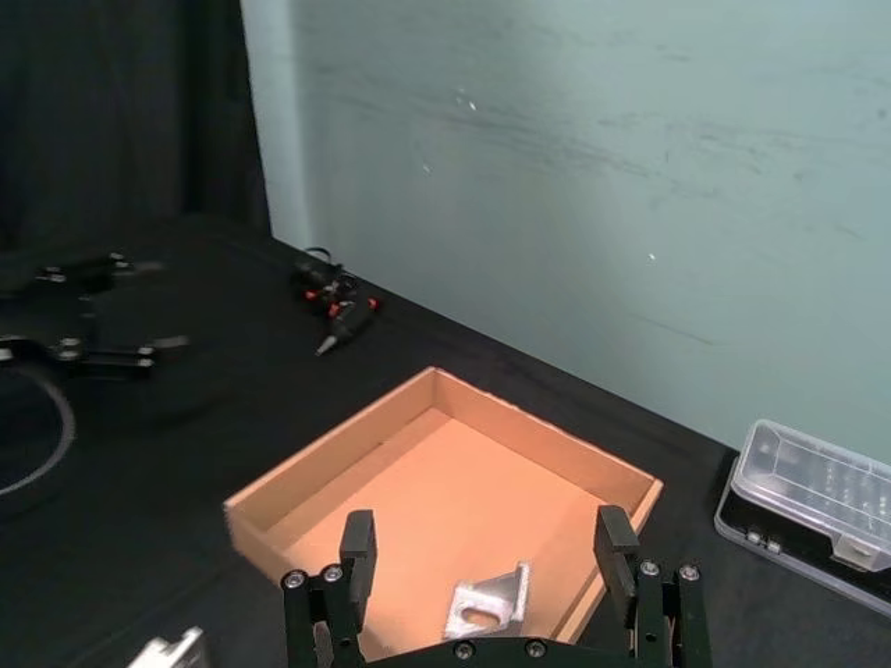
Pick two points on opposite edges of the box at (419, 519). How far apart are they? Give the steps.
Actual size ≈ 20.3 cm
Edge pixels: (295, 455), (592, 610)
Apparent size = √((592 - 295)² + (610 - 455)²) = 335 px
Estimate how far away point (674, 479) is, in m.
0.430
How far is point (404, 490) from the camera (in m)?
0.394
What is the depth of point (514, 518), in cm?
38.1
